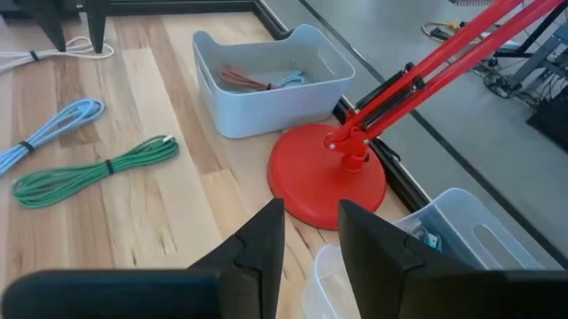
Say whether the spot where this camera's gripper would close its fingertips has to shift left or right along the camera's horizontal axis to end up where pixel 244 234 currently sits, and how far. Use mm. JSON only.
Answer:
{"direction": "left", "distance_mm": 21}

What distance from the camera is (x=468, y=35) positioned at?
22.8cm

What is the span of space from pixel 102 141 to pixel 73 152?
3.2 cm

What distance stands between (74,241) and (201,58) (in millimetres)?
234

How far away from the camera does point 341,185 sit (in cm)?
33.9

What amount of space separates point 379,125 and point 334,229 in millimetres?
122

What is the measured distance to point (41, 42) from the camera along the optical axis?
0.43 meters

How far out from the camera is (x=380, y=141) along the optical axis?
0.40 meters

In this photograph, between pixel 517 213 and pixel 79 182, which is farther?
pixel 517 213

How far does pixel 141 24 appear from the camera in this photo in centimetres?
51.0

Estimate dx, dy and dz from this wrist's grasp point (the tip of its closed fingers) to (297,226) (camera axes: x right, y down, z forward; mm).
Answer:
(5, 54, 215)

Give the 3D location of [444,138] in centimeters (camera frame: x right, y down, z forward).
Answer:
(112.7, -16.1, 204.0)

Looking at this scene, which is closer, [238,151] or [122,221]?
[122,221]

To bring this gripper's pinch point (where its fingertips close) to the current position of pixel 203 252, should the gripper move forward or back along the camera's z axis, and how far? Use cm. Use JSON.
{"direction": "forward", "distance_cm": 17.7}

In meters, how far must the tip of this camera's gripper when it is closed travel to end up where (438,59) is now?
0.21

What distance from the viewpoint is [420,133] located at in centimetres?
203.1

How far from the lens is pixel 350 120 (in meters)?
0.30

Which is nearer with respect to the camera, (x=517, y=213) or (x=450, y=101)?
(x=517, y=213)

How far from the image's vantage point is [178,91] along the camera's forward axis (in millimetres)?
421

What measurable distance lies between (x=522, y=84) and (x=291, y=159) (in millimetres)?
3337

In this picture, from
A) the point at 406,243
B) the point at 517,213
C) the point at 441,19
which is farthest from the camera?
the point at 441,19

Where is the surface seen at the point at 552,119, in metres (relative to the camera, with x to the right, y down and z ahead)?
(2.130, -0.337, 2.296)

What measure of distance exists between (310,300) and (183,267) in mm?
122

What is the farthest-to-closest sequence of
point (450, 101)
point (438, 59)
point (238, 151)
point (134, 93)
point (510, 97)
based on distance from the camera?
1. point (510, 97)
2. point (450, 101)
3. point (134, 93)
4. point (238, 151)
5. point (438, 59)

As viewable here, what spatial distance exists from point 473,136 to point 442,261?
249.2 centimetres

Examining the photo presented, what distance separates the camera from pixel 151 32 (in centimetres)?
50.0

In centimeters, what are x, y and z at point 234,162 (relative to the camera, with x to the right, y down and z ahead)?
(-6.1, 0.1, 36.1)
